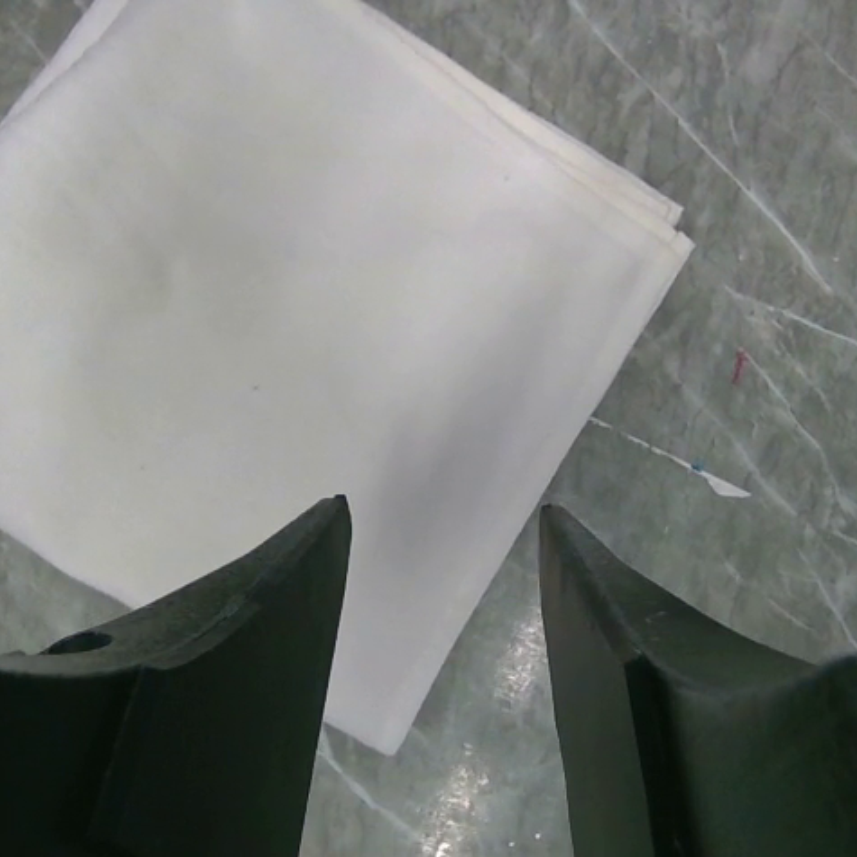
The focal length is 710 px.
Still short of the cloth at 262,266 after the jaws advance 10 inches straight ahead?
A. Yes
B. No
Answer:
B
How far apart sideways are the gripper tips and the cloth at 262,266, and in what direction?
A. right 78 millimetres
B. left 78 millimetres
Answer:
B
